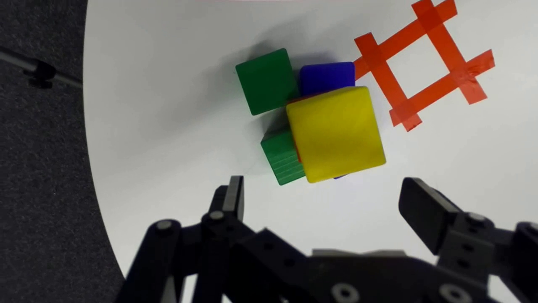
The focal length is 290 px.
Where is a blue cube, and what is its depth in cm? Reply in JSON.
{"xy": [324, 78], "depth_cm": 26.3}
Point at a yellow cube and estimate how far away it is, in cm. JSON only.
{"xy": [333, 124], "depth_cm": 17.4}
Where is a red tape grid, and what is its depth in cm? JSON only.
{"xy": [432, 15], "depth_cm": 29.1}
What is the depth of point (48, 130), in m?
1.125
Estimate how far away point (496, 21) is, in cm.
28.8
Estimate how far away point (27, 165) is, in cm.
116.3
